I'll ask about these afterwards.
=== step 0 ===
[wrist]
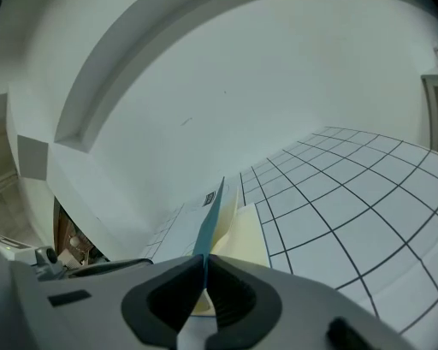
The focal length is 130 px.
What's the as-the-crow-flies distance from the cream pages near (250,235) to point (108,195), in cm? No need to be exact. 75 centimeters
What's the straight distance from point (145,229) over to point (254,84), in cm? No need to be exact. 90 centimeters
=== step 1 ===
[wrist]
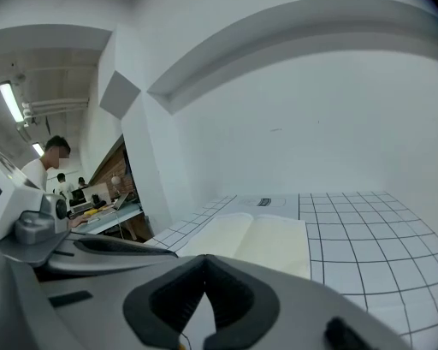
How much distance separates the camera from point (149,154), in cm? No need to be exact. 70 centimeters
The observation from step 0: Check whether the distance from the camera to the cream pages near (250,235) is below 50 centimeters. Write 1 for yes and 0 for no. 1
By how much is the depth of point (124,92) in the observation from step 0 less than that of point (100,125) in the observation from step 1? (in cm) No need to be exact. 93 centimeters
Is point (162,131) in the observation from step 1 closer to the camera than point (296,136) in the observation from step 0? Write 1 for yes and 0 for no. 0
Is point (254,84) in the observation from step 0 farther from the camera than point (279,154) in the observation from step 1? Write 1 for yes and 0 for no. 0
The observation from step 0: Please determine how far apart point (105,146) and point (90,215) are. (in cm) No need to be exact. 38 centimeters
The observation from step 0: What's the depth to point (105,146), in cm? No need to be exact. 53 centimeters
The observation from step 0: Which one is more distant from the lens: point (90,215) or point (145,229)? point (145,229)
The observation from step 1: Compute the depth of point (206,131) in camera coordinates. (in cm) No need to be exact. 70 centimeters
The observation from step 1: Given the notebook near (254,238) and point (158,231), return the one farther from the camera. point (158,231)
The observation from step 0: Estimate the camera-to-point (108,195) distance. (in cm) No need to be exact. 56 centimeters
